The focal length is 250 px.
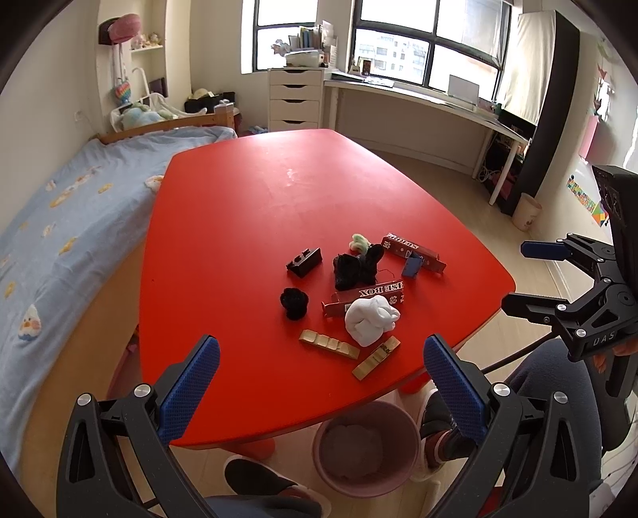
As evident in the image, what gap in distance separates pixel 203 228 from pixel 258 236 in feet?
0.308

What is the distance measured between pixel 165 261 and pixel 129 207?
1.234ft

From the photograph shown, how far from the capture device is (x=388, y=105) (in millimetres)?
1605

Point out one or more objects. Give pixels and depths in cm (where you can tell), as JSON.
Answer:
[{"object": "red table", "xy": [259, 207], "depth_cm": 38.1}, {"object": "blue cover", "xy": [60, 223]}, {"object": "long desk", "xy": [439, 104], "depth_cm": 107.6}, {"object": "black ball", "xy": [294, 303], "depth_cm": 24.2}, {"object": "white cloth wad", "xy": [369, 319], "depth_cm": 20.8}, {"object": "pink bin", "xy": [367, 446], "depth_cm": 50.2}]

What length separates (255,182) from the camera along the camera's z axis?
440mm

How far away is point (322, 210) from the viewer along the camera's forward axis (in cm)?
38.4

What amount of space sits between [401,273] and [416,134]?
1.960m

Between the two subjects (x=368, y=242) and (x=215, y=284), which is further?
(x=368, y=242)

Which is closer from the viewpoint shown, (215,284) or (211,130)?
(215,284)

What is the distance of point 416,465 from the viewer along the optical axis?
17.07 inches

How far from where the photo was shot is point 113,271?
43.1 centimetres

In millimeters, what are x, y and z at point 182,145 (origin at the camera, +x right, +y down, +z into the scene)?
(-536, -479, 740)

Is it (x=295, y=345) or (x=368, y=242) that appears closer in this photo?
(x=295, y=345)

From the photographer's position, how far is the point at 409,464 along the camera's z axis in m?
0.344

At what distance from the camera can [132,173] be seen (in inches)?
24.68

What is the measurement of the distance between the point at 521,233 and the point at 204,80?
114.56 inches

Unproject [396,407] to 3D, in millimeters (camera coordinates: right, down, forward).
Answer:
(146, 269, 412)

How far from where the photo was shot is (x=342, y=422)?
1.748 ft
